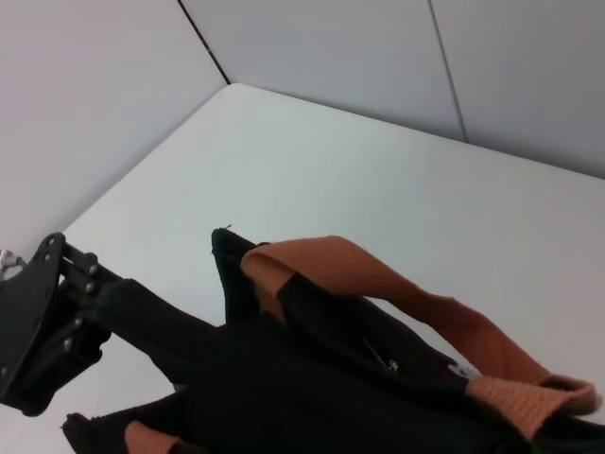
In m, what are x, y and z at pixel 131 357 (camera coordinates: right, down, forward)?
(-0.171, 0.124, 0.555)

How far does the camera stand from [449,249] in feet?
1.596

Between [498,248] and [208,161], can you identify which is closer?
[498,248]

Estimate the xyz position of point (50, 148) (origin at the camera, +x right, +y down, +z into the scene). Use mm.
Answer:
(-322, -100, 719)

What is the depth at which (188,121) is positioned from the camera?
32.06 inches

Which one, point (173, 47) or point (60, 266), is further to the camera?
point (173, 47)

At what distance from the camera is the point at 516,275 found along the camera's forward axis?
445mm

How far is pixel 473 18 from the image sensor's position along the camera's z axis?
43.8cm

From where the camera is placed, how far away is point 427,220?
517 mm

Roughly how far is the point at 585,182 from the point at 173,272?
0.405m

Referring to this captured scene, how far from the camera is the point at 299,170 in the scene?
639 mm

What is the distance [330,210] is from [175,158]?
281mm

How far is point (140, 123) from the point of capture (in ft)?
2.591

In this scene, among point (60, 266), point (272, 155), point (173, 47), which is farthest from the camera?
point (173, 47)

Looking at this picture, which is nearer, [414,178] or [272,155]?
[414,178]

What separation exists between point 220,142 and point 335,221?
9.89 inches

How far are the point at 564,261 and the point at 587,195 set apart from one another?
0.068 metres

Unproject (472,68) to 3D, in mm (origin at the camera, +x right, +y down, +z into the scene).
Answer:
(136, -133, 482)

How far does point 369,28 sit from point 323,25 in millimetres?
64

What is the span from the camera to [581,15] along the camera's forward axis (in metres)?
0.374

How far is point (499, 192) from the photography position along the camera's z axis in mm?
505

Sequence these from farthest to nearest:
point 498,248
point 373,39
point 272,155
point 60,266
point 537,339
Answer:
1. point 272,155
2. point 373,39
3. point 498,248
4. point 537,339
5. point 60,266

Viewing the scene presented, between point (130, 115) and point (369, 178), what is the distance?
371 millimetres
